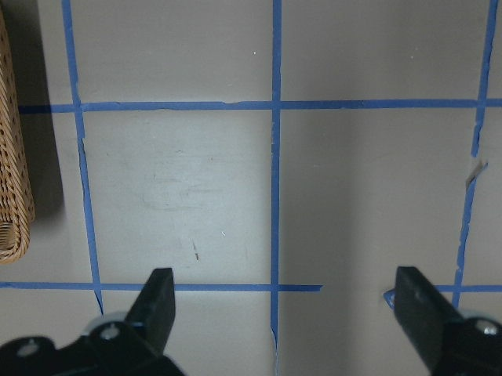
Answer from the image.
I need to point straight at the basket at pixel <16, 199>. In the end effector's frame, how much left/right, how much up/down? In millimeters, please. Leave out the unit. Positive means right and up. -281, -25
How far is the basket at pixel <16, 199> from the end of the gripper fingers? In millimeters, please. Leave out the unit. 368
